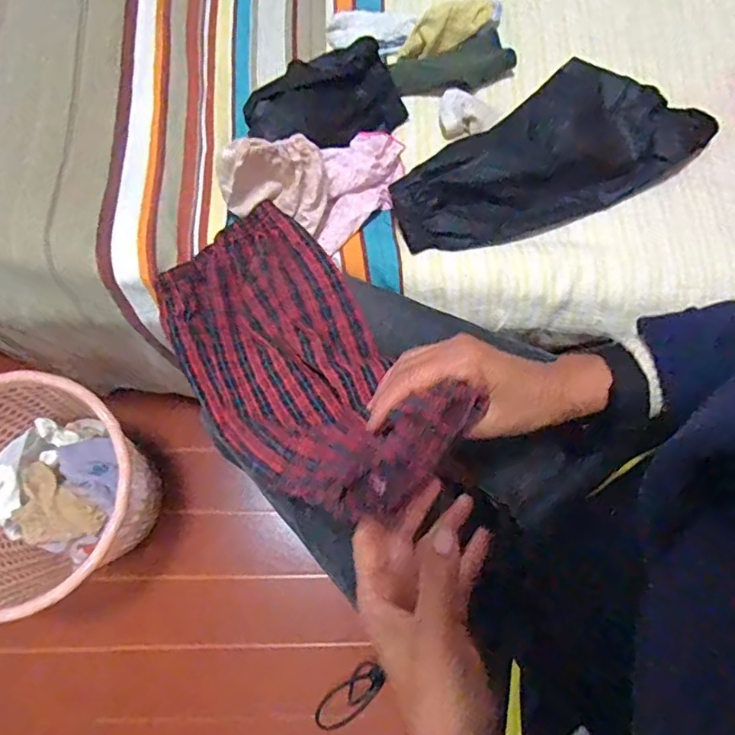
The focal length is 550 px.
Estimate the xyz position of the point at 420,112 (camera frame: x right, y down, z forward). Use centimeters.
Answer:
(5.8, -28.1, 60.6)

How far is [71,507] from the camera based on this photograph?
722mm

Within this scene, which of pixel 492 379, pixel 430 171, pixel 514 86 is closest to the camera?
pixel 492 379

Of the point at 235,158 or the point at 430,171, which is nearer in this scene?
the point at 235,158

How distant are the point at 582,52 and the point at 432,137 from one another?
21.4 cm

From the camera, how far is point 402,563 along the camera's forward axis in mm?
353

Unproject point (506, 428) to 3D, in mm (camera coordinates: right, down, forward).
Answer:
(92, 40, 364)

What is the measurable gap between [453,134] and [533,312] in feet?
0.705

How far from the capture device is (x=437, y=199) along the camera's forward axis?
1.780 ft

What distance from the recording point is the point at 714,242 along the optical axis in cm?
57.6

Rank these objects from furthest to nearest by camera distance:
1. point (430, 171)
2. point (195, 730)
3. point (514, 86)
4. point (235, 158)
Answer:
point (195, 730)
point (514, 86)
point (430, 171)
point (235, 158)

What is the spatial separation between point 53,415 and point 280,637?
0.474 metres

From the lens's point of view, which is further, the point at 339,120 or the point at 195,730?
the point at 195,730

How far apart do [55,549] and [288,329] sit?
0.534 meters

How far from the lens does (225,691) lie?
81.8 centimetres

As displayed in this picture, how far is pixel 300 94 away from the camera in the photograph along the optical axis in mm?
538

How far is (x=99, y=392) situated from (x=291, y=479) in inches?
24.10

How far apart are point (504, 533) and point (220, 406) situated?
25.7 centimetres

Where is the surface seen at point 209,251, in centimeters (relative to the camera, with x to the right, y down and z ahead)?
(-15.3, -11.2, 53.3)

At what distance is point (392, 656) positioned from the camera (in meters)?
0.301

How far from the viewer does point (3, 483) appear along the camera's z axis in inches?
29.38

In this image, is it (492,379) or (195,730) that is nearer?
(492,379)

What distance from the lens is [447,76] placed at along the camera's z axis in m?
0.607
